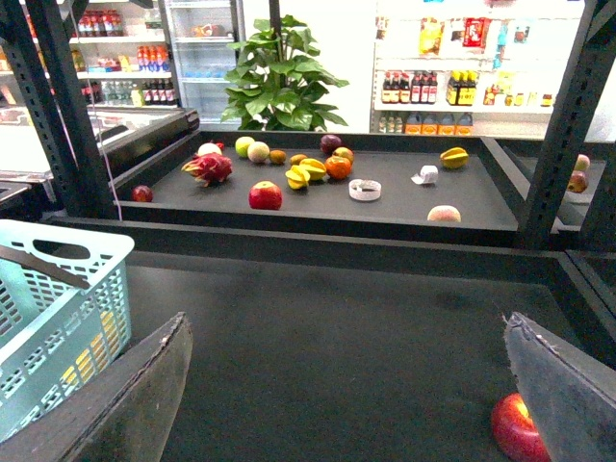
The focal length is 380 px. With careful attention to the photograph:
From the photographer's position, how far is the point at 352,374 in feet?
1.96

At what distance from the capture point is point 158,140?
1.34 meters

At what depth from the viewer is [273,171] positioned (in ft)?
4.32

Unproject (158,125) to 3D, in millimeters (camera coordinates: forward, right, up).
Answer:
(1343, -528, 389)

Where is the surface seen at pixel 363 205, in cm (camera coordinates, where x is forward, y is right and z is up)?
(109.4, 15.6, 8.7)

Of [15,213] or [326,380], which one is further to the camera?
[15,213]

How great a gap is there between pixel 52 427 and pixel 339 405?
1.782 feet

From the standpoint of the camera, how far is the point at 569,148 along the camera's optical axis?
680 millimetres

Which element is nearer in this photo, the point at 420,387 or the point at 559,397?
the point at 559,397

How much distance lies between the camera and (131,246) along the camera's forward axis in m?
0.56

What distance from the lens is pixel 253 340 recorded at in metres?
0.66

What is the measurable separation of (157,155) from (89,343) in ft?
3.00

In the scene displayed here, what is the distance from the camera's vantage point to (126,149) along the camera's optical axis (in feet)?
3.92

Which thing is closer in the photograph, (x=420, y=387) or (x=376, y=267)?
(x=420, y=387)

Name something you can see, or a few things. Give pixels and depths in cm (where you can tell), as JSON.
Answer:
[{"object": "basket", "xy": [67, 308], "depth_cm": 45.3}, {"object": "red apple", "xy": [515, 427]}]

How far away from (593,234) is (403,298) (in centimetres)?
41.4

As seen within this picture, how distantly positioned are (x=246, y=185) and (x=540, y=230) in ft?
2.69

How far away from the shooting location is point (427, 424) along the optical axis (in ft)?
1.72
